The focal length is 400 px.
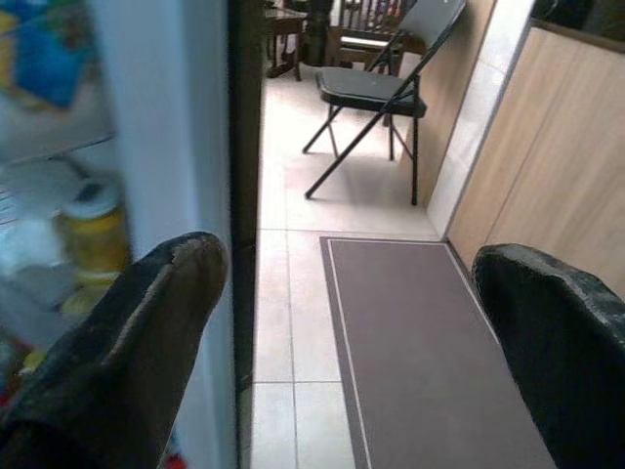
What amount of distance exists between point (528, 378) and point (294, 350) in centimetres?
97.9

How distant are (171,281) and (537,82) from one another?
124.0cm

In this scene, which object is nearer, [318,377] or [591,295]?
[591,295]

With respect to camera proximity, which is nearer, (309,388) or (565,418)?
(565,418)

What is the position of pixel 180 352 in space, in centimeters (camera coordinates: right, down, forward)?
(-2.7, 2.4, 7.9)

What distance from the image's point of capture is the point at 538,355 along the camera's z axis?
0.253 feet

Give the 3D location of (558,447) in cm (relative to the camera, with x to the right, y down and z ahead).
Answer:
(4.5, 4.0, 7.3)

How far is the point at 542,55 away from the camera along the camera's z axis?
1.048 m

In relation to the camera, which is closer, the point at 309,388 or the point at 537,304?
the point at 537,304

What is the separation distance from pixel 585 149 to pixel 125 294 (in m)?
1.091

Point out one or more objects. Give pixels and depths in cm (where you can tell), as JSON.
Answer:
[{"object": "yellow-lidded jar", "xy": [94, 229]}, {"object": "brown mat", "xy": [409, 353]}, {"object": "wooden wall", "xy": [546, 146], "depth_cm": 102.9}, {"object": "folding chair", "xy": [365, 88]}]

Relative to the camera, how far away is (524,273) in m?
0.080

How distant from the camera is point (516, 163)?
45.05 inches

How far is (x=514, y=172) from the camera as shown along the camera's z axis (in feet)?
3.783

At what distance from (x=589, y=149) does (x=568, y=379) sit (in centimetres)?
104.1

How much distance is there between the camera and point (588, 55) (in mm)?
913

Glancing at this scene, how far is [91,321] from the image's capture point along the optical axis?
2.46 inches

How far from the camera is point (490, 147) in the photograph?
4.172 ft
